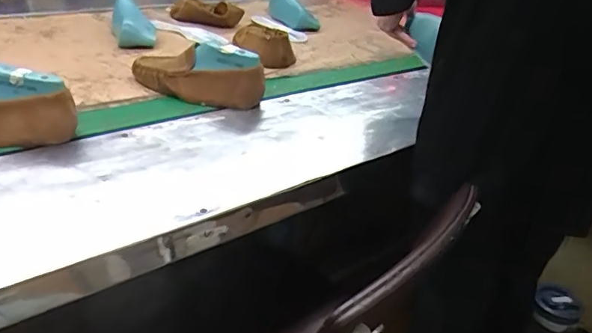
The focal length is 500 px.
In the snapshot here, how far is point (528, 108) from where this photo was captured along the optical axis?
720 millimetres

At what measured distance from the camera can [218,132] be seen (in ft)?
2.969

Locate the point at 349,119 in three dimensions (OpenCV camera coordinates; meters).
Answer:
(0.108, -0.094, 1.008)

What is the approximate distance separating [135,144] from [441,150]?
0.535 metres

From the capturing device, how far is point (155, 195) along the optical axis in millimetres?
717

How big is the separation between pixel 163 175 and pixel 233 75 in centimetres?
30.0

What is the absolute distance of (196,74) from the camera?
3.238 feet

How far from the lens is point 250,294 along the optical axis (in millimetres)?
1240

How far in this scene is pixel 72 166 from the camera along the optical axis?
750mm

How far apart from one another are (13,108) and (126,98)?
9.08 inches

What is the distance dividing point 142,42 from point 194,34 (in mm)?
171

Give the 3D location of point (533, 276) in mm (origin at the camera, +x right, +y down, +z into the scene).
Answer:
(500, 232, 1044)

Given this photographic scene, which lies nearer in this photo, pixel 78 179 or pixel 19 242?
pixel 19 242

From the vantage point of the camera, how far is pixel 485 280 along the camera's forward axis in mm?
1087

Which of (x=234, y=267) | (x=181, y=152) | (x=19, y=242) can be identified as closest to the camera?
(x=19, y=242)

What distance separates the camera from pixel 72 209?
0.665 metres

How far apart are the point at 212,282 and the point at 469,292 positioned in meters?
0.627

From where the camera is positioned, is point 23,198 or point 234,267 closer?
point 23,198

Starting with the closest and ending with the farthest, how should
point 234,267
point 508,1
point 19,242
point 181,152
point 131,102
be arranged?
1. point 508,1
2. point 19,242
3. point 181,152
4. point 131,102
5. point 234,267

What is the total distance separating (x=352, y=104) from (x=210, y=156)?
37.4 cm

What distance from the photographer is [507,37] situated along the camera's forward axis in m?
0.581

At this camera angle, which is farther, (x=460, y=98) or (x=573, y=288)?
(x=573, y=288)

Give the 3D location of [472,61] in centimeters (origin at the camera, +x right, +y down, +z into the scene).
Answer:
(23.8, -14.1, 68.2)
